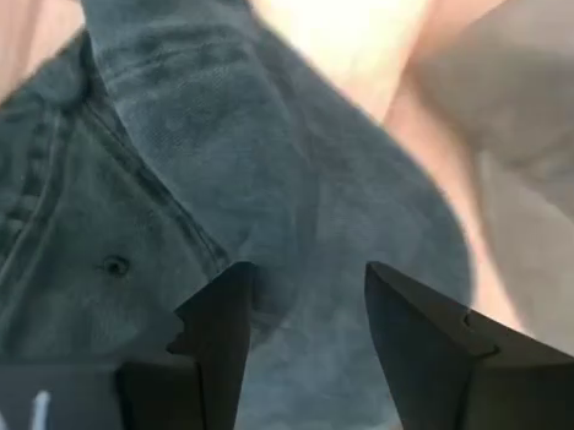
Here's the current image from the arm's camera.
[request] How deep is the crown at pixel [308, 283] relative to the fingertips, in the gripper's pointing direction? Roughly is fine.
[reply] approx. 1 inch
